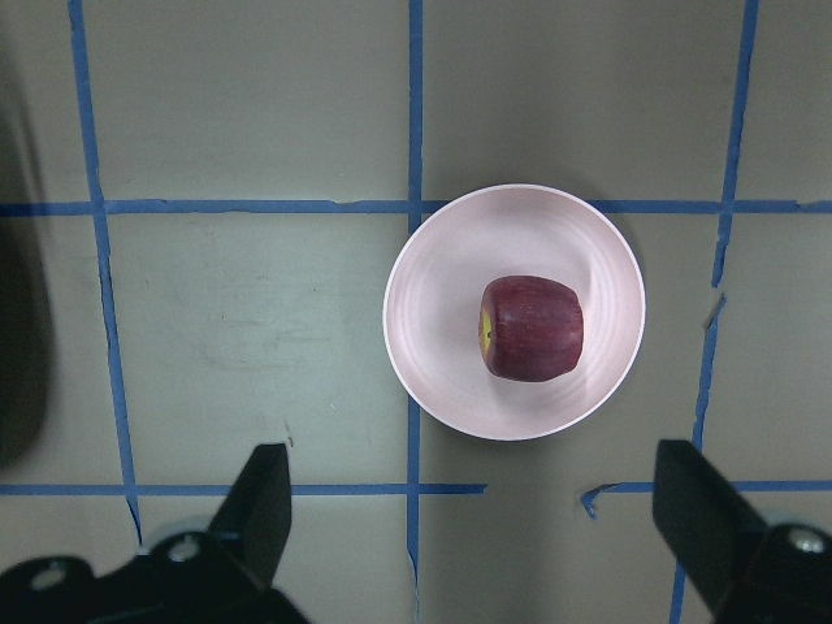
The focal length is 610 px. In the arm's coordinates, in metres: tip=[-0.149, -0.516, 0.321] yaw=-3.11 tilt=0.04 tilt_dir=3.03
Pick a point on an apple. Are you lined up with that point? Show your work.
Apple: pixel (529, 315)
Where the gripper would land: (435, 273)
Offset right in the picture ≈ 0.059 m
Offset up in the picture ≈ -0.018 m
Picture right, in the arm's axes = (cos(yaw), sin(yaw)) = (cos(-3.11), sin(-3.11)) = (-1.000, -0.032)
Picture up, in the arm's axes = (-sin(yaw), cos(yaw)) = (0.032, -1.000)
Move = offset right * picture right + offset up * picture up = 0.059 * (-1.000, -0.032) + (-0.018) * (0.032, -1.000) = (-0.060, 0.016) m
Goal = tip + move = (-0.149, -0.516) + (-0.060, 0.016) = (-0.209, -0.500) m
Distance to move = sqrt((-0.060)^2 + 0.016^2) = 0.062 m
Lined up (within 0.02 m)? 0.062 >= 0.02, so no
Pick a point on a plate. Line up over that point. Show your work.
Plate: pixel (495, 233)
Where the gripper would land: (435, 273)
Offset right in the picture ≈ 0.046 m
Offset up in the picture ≈ 0.030 m
Picture right, in the arm's axes = (cos(yaw), sin(yaw)) = (cos(-3.11), sin(-3.11)) = (-1.000, -0.032)
Picture up, in the arm's axes = (-sin(yaw), cos(yaw)) = (0.032, -1.000)
Move = offset right * picture right + offset up * picture up = 0.046 * (-1.000, -0.032) + 0.030 * (0.032, -1.000) = (-0.045, -0.031) m
Goal = tip + move = (-0.149, -0.516) + (-0.045, -0.031) = (-0.194, -0.547) m
Distance to move = sqrt((-0.045)^2 + (-0.031)^2) = 0.055 m
Lined up to begin with (within 0.02 m)? 0.055 >= 0.02, so no
